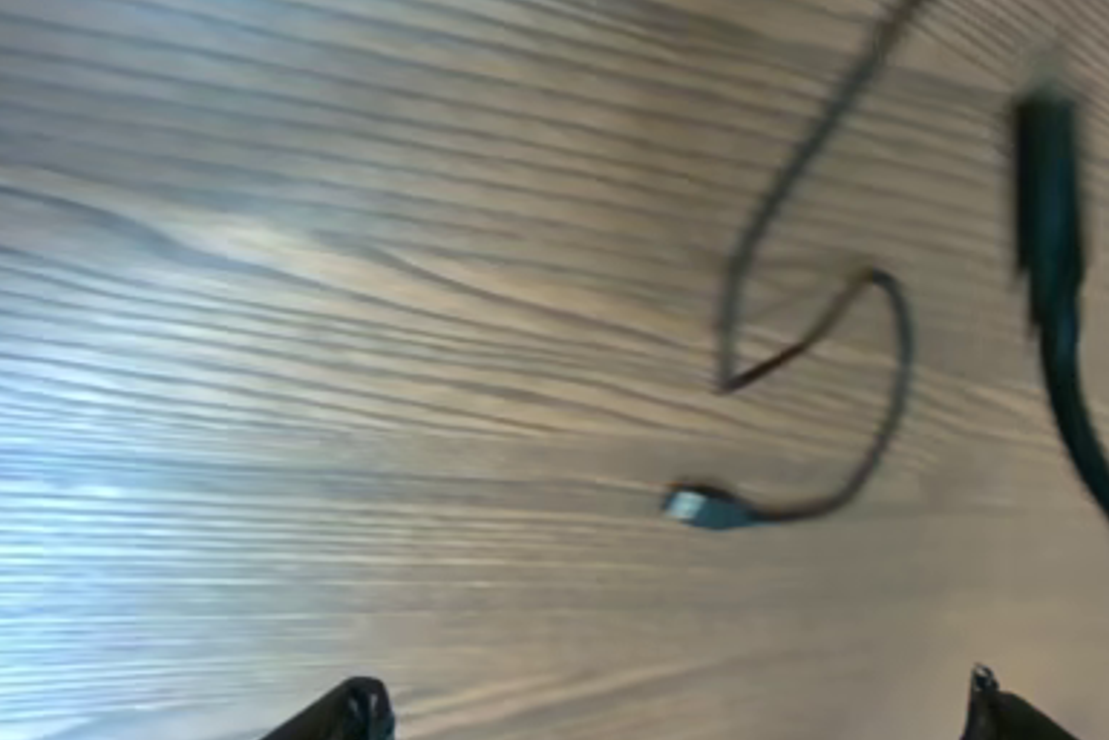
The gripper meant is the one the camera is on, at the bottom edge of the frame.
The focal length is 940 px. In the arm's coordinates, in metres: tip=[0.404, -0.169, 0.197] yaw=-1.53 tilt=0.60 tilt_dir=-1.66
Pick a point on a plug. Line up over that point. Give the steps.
Plug: pixel (695, 499)
Spot straight below the gripper: (247, 198)
Error right in the picture ≈ 0.141 m
Error up in the picture ≈ -0.151 m
Picture right, in the arm's axes = (cos(yaw), sin(yaw)) = (cos(-1.53), sin(-1.53)) = (0.041, -0.999)
Picture up, in the arm's axes = (-sin(yaw), cos(yaw)) = (0.999, 0.041)
Move = error right × picture right + error up × picture up = 0.141 × (0.041, -0.999) + (-0.151) × (0.999, 0.041) = (-0.145, -0.147) m
Goal = tip + move = (0.404, -0.169) + (-0.145, -0.147) = (0.259, -0.316) m
Length of the move = √((-0.145)² + (-0.147)²) = 0.206 m
Lined up before the move (within 0.02 m)? 0.206 ≥ 0.02, so no
